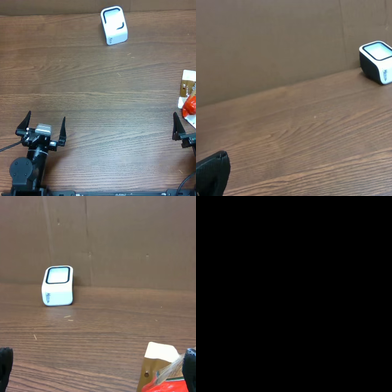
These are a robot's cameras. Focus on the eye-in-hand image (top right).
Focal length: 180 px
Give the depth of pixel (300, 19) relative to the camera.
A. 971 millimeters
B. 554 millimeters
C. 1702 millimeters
B
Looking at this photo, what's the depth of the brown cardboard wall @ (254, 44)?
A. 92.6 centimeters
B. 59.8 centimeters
B
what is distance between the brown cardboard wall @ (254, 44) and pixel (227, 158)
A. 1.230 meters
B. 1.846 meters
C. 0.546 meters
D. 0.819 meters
C
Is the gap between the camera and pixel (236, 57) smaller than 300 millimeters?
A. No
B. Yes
A
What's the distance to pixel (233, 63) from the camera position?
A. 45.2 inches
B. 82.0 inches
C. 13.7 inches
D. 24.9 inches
D
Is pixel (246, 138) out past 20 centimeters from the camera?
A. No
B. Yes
B
